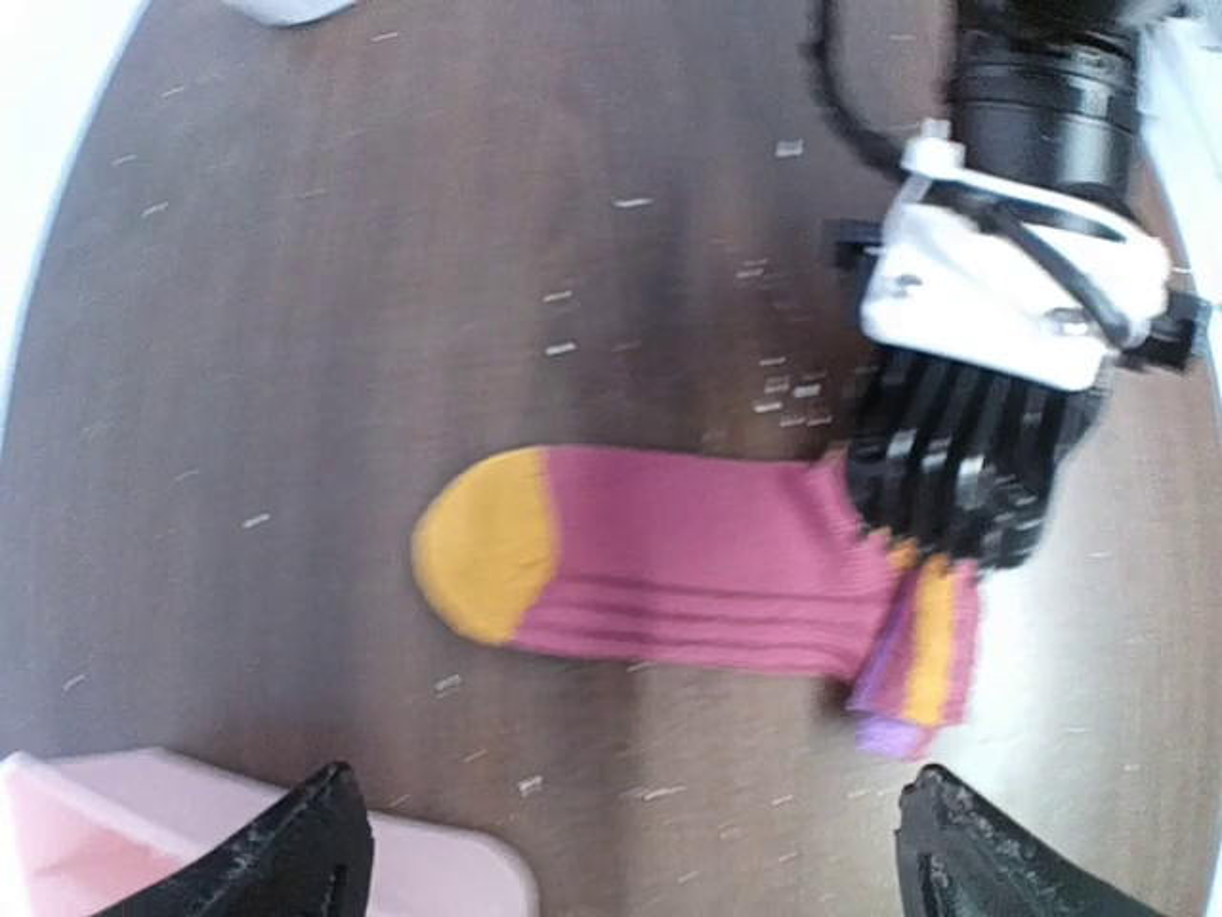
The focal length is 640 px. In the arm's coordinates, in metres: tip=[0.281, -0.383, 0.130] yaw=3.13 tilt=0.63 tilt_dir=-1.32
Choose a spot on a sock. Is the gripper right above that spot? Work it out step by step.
Sock: at (575, 553)
Spot straight below the gripper: (701, 696)
Offset right in the image ≈ -0.042 m
Offset up in the image ≈ 0.050 m
Image right, in the arm's axes = (cos(yaw), sin(yaw)) = (cos(3.13), sin(3.13)) = (-1.000, 0.012)
Image up, in the arm's axes = (-sin(yaw), cos(yaw)) = (-0.012, -1.000)
Move = offset right · image right + offset up · image up = -0.042 · (-1.000, 0.012) + 0.050 · (-0.012, -1.000) = (0.041, -0.051) m
Goal = tip + move = (0.281, -0.383) + (0.041, -0.051) = (0.322, -0.434) m
Length of the move = √(0.041² + (-0.051)²) = 0.065 m
Lined up (within 0.02 m)? 0.065 ≥ 0.02, so no
